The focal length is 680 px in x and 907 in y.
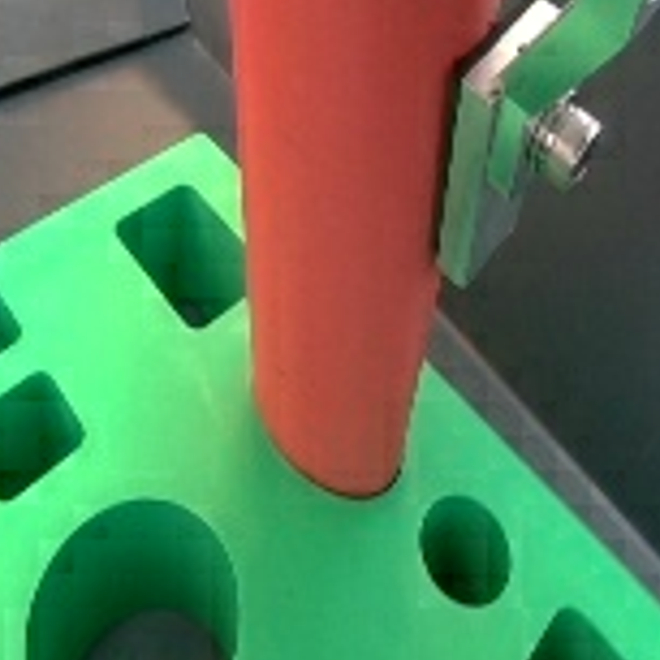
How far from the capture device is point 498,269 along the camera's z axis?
0.944ft

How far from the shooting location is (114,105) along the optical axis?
361mm

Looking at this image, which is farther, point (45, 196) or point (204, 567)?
point (45, 196)

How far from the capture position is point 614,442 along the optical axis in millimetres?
264

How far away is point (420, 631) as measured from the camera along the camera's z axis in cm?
18.2

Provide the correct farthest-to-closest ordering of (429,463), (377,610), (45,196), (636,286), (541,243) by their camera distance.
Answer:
(45,196) → (541,243) → (636,286) → (429,463) → (377,610)

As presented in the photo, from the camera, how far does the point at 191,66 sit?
0.388m

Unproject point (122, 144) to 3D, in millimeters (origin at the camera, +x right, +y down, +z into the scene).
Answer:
(-107, -72, 345)

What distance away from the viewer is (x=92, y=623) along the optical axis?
0.210 metres

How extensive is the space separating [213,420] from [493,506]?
0.285ft

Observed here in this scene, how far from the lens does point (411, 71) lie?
0.111 m

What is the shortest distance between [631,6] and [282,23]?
0.179 feet

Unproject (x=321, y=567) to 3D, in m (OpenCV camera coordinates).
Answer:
(-0.002, 0.049, 0.189)

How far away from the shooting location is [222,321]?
0.751 ft

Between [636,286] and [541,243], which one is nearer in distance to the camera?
[636,286]

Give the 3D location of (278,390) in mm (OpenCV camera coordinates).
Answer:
(-14, 12, 182)

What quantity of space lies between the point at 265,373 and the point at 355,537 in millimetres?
44

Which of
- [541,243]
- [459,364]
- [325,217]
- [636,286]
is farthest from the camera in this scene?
[459,364]

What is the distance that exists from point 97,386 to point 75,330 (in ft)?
0.065

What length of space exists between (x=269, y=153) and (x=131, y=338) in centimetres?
10.8

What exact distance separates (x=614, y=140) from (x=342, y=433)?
0.141 metres

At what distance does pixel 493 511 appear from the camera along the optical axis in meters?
0.204
